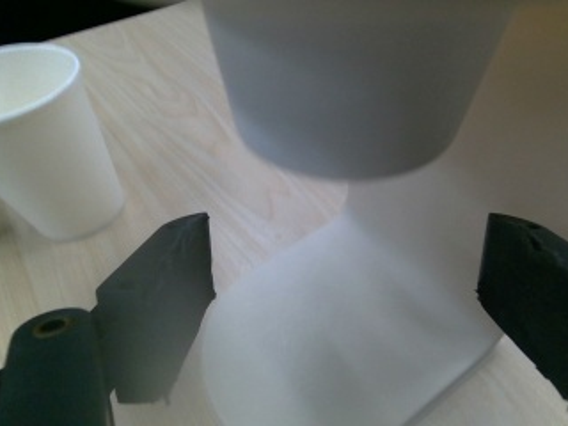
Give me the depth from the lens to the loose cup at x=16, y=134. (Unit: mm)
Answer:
187
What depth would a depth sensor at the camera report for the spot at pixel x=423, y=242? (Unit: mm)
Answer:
173
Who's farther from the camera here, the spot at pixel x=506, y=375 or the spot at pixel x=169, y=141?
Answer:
spot at pixel x=169, y=141
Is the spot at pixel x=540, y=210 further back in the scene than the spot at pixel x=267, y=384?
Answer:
No.
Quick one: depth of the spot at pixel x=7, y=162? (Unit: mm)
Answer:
196
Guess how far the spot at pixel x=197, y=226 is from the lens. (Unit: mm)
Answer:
90
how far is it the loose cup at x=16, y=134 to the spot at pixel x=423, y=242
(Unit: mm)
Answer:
195
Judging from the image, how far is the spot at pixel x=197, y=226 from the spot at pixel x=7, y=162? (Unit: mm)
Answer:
158
